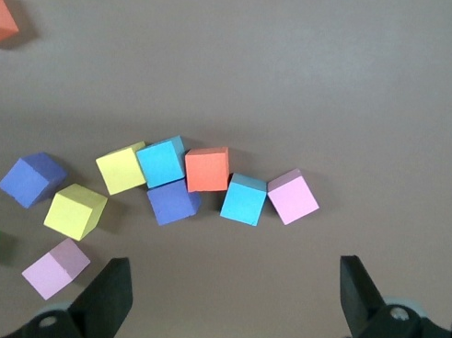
Suppose a robot labels objects in order along a horizontal pass, and the pale pink block seen at (289, 193) gets an earlier label than the yellow cube seen at (76, 208). Did it start at the left or right?
Answer:
right
If the pale pink block seen at (289, 193) and the yellow cube seen at (76, 208) swapped places, which one would move leftward in the picture, the pale pink block seen at (289, 193) or the yellow cube seen at (76, 208)?
Answer:
the pale pink block
